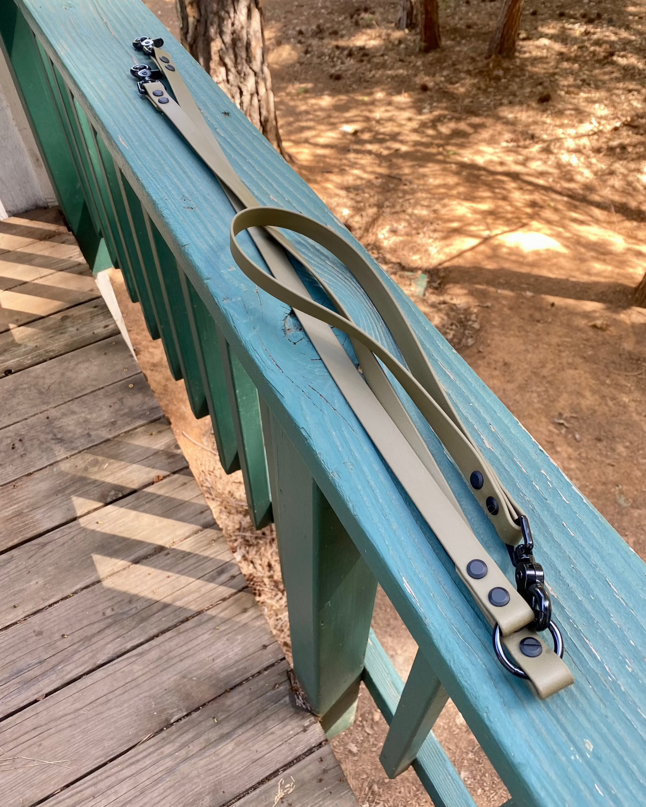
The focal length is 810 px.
> the railing post located at [319, 585] vs the black o-ring, which is further away
Answer in a sentence.
Of the railing post located at [319, 585] and the black o-ring, the one farther from the camera is the railing post.
> Would a 2 cm slot accommodate the black o-ring widthwise? True or false?
False.
> To grasp the railing post located at [319, 585], what opening width is needed? Answer in a sentence.
For the railing post located at [319, 585], the width is 10.1 cm.
> Distance between the railing post located at [319, 585] and the black o-ring located at [511, 663] please
Answer in a sentence.
The estimated distance from the black o-ring located at [511, 663] to the railing post located at [319, 585] is 38.1 cm.
